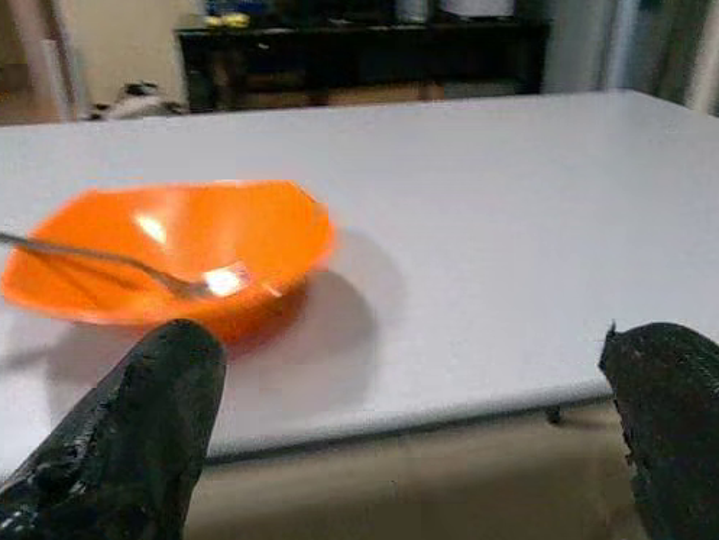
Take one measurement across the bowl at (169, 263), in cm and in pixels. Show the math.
Physical size: about 17.7 cm
Opposite edges: (4, 269), (326, 258)
Apparent size = sqrt((326 - 4)^2 + (269 - 258)^2) = 322 px
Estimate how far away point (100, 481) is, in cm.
6.2
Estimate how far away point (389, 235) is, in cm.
47.1
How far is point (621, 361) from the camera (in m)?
0.096
